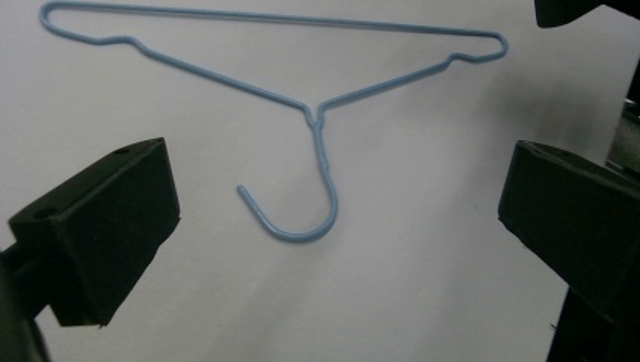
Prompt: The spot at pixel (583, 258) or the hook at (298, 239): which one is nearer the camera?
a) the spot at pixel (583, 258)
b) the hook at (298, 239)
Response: a) the spot at pixel (583, 258)

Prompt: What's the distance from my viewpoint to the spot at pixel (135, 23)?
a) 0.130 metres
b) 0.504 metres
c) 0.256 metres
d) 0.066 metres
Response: c) 0.256 metres

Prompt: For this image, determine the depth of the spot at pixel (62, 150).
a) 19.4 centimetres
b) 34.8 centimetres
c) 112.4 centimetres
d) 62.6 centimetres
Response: a) 19.4 centimetres

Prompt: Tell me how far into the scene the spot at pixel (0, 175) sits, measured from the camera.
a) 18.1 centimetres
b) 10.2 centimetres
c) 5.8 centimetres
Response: a) 18.1 centimetres

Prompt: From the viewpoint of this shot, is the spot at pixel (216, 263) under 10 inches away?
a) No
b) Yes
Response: b) Yes

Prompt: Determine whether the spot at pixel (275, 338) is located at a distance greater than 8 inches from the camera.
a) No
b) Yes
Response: a) No

